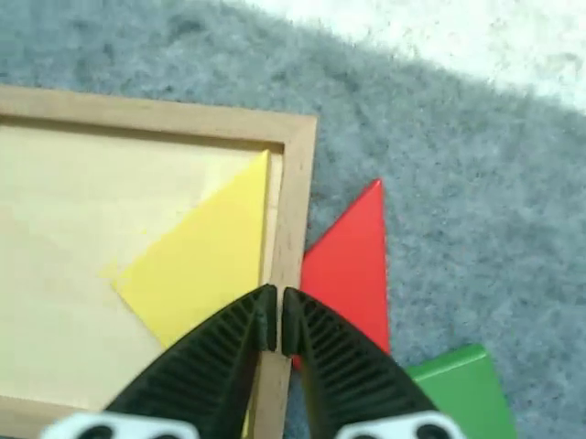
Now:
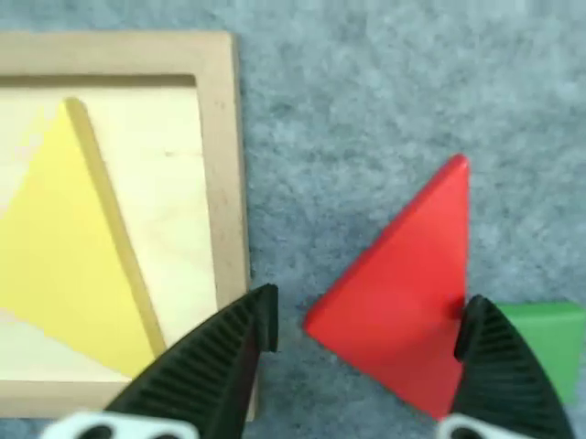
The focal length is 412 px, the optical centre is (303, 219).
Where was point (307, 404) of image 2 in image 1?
out of view
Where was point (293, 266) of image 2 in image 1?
hidden
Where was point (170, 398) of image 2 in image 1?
on the gripper
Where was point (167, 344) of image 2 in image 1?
hidden
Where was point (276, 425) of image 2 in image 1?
out of view
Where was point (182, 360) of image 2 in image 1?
on the gripper
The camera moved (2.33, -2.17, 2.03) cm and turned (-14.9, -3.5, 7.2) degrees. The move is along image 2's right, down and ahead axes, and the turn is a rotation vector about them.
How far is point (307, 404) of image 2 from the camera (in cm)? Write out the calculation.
Same point in image 1: out of view, so can't triangulate
Estimated depth ≈ 14.4 cm
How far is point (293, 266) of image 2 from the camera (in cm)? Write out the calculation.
Same point in image 1: hidden, so can't triangulate
Estimated depth ≈ 12.6 cm
